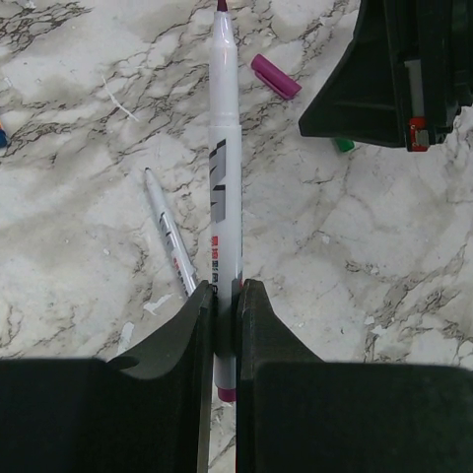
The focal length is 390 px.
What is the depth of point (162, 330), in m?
0.095
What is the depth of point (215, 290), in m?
0.126
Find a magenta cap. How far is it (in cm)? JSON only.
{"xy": [266, 71], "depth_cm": 29.1}
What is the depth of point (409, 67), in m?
0.183
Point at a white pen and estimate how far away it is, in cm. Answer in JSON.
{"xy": [227, 245], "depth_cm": 11.8}
